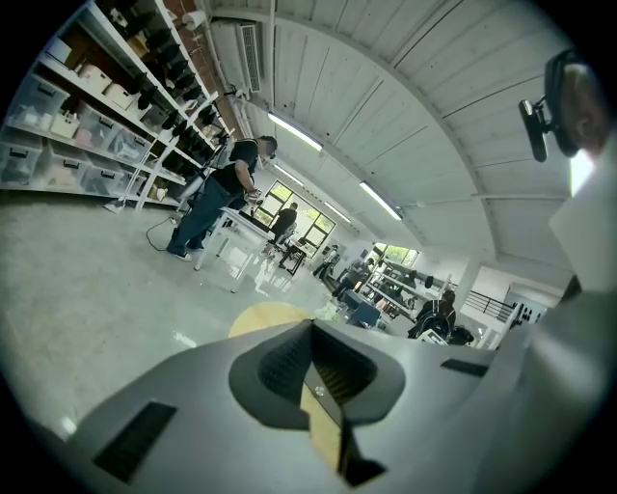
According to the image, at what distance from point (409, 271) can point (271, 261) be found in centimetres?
318.1

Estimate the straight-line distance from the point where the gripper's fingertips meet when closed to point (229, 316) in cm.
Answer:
138.8

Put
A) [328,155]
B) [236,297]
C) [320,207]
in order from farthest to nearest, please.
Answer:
[320,207], [328,155], [236,297]

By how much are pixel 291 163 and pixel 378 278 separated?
4143mm

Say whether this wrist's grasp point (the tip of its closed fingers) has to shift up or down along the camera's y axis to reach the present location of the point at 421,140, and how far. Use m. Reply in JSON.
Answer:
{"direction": "up", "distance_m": 1.385}

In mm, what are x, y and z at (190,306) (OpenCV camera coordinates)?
(-941, 474, 923)

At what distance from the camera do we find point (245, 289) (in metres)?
1.72

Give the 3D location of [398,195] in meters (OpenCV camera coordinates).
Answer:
(1.851, -1.063, 2.607)

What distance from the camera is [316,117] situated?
79.63 inches

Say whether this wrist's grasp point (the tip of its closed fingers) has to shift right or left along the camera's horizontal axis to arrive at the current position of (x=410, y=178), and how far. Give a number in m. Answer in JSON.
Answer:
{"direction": "right", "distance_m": 1.689}

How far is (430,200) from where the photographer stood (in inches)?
80.72

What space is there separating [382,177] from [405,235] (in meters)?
2.13

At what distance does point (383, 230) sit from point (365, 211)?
897mm

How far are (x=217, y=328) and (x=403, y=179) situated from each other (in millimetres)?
3218

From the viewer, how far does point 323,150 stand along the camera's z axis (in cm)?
255.4

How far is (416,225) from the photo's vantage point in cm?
298.0

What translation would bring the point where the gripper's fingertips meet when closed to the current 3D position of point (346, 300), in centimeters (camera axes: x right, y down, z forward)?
(82.0, 110.9, 287.7)

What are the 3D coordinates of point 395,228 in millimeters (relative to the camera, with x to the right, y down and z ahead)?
(2510, -545, 3787)

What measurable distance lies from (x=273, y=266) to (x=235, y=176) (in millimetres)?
2391

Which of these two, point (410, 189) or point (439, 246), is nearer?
point (410, 189)

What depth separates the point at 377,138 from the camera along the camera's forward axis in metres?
1.74

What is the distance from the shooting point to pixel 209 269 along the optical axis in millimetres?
1550

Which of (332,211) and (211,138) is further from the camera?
(332,211)

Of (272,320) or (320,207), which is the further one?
(320,207)

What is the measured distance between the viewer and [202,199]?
1232 millimetres

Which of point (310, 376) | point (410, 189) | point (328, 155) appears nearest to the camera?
point (310, 376)

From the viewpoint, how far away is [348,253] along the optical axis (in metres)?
4.73
